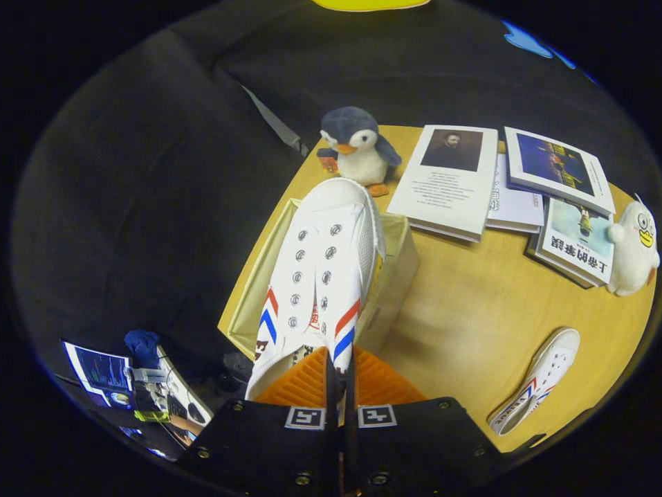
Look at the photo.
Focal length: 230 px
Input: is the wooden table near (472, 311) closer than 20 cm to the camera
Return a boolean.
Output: False
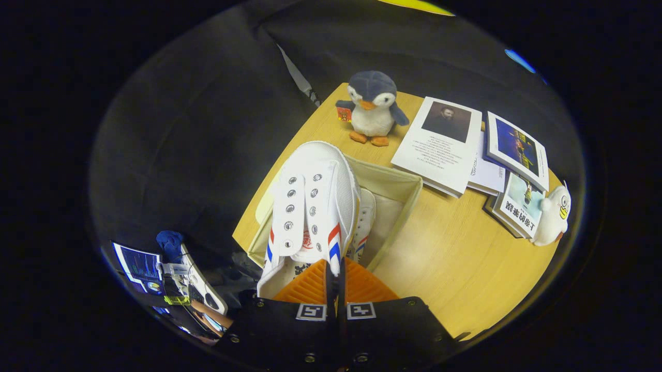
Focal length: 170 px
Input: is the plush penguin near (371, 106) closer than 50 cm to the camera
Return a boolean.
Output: True
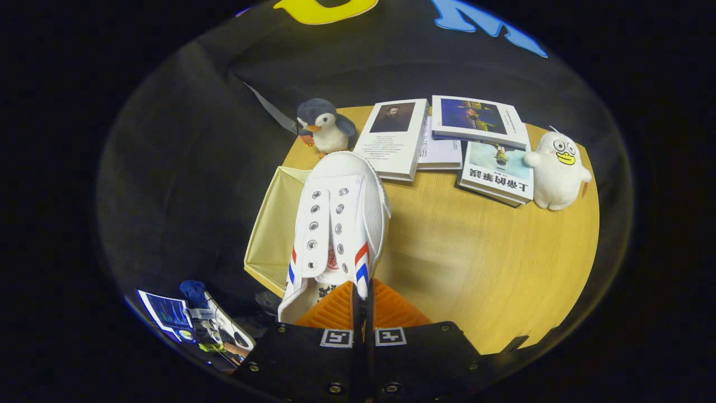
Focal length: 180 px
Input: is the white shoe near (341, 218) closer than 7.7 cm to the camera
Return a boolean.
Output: False
